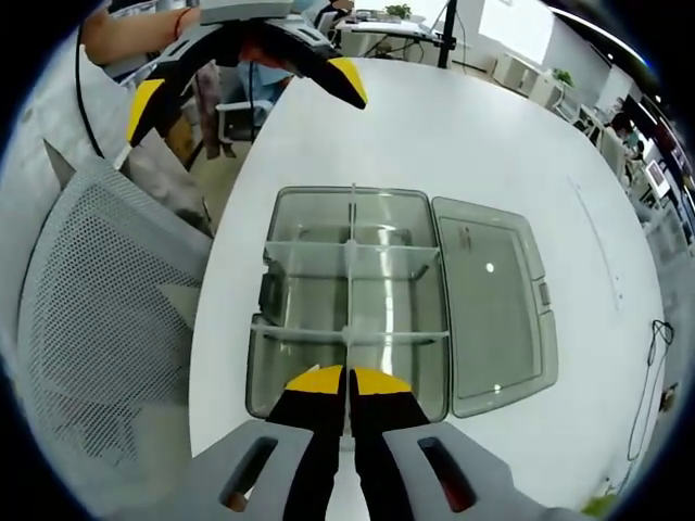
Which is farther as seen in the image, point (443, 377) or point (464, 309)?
point (464, 309)

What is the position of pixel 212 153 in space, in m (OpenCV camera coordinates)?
(-0.672, -0.552, 0.892)

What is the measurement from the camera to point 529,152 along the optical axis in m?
0.284

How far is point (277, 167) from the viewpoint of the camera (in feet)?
0.787

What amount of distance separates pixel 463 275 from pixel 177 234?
0.246 meters

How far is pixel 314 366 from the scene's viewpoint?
15.3cm

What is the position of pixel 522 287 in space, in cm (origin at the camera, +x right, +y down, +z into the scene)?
(14.9, 1.9, 15.5)

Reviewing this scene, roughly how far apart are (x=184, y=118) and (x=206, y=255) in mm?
1591

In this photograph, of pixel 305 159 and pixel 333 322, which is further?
pixel 305 159

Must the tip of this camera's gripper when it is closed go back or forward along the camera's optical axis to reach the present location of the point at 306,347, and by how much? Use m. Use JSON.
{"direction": "forward", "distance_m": 0.034}

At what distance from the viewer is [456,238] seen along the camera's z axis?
0.168m

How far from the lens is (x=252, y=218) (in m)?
0.209

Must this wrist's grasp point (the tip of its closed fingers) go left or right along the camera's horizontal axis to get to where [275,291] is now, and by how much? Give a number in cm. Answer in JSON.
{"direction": "left", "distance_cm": 5.4}

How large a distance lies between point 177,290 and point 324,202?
0.158 metres

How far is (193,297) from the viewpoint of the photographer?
182 millimetres

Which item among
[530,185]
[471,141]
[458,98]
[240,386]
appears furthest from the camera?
[458,98]

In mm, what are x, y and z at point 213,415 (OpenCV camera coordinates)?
(-109, 121, 132)

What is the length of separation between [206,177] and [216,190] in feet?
0.648

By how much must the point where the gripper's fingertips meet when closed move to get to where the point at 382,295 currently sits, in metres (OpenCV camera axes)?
(0.023, -0.038, 0.051)

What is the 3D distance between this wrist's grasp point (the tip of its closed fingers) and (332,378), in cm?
3.4

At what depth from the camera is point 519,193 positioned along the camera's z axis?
0.233 metres

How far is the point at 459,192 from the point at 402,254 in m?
0.142

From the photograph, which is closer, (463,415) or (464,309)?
(463,415)

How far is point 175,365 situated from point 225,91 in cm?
104.0

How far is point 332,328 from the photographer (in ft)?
0.545

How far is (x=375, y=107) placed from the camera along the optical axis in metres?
0.303

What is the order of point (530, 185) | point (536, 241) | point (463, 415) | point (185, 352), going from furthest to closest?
point (530, 185) → point (536, 241) → point (185, 352) → point (463, 415)
